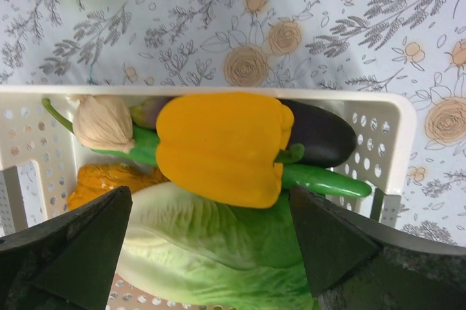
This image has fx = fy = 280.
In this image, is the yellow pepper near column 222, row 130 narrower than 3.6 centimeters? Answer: No.
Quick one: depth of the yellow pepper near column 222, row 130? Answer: 16.7 centimeters.
